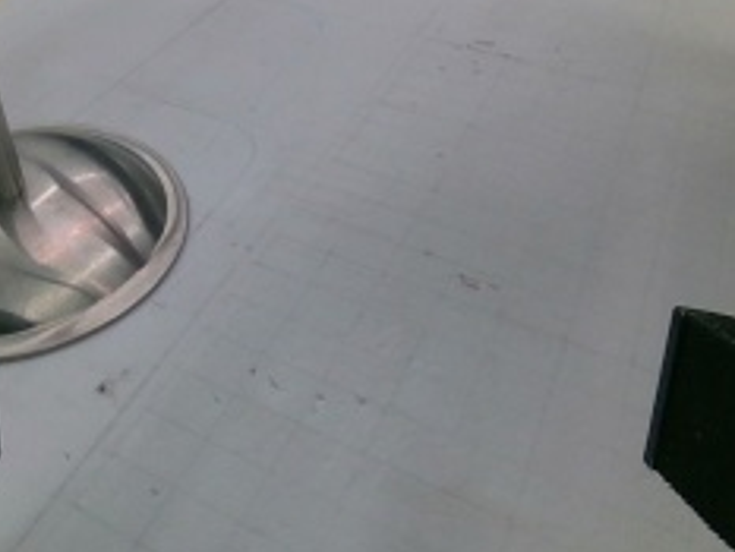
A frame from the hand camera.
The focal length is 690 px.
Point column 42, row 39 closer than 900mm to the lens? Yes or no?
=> yes
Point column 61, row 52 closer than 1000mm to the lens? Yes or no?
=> yes
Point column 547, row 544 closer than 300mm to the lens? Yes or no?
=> yes
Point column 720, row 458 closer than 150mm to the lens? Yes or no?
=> yes
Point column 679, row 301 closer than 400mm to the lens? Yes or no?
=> yes
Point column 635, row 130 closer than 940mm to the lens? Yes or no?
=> yes
